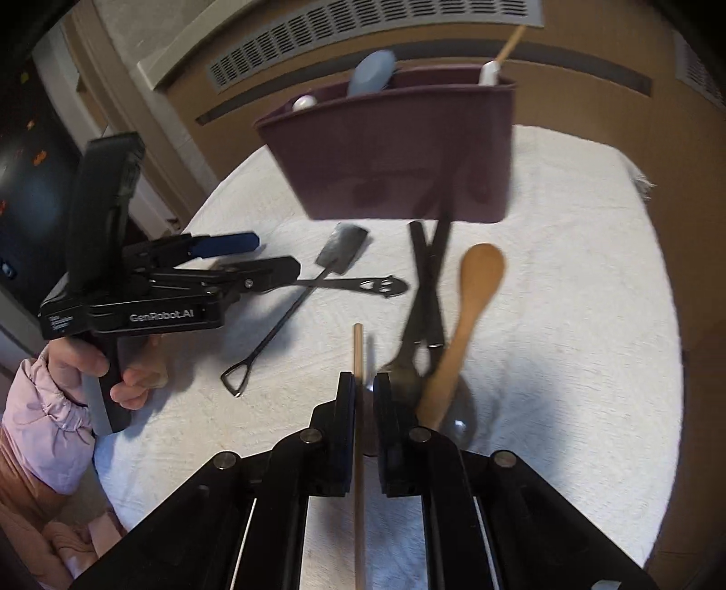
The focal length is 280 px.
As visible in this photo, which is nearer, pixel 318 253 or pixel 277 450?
pixel 277 450

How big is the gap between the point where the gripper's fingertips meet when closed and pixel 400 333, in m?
0.04

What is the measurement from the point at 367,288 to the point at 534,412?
126 mm

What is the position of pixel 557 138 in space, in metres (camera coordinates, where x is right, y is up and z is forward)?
(0.240, 0.207, 0.230)

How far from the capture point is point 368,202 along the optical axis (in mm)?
206

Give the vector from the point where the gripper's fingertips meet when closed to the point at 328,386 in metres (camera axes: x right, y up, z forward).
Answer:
(-0.020, -0.008, 0.023)

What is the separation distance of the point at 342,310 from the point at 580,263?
166 millimetres

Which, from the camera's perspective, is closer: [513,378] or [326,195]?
[513,378]

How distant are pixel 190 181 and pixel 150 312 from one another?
70.3 cm

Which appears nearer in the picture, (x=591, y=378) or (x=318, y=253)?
(x=591, y=378)

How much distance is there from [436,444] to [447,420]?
5.5cm

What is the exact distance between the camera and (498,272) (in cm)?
15.6

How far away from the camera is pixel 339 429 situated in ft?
0.28

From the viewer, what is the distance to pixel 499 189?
15.9 centimetres

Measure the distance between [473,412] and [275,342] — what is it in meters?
0.13

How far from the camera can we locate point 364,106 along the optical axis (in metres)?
0.14

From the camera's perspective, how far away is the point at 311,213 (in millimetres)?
237

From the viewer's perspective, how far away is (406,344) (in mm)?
152

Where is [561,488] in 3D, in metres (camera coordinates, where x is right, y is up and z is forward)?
(0.094, -0.085, 0.085)

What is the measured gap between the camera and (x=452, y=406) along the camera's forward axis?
126mm

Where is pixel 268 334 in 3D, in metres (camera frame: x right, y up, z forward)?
(-0.064, -0.018, 0.185)

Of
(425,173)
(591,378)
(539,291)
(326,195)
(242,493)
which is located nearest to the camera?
(242,493)

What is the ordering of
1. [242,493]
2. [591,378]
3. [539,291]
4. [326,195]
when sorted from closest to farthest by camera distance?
1. [242,493]
2. [591,378]
3. [539,291]
4. [326,195]

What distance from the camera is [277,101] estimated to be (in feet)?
1.29

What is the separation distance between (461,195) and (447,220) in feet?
0.08

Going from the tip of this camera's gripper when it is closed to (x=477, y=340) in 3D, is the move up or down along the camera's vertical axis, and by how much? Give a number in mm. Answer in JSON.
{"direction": "up", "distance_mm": 19}

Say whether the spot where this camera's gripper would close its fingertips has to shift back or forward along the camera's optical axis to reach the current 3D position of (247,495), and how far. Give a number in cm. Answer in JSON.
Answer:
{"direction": "back", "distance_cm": 6.5}
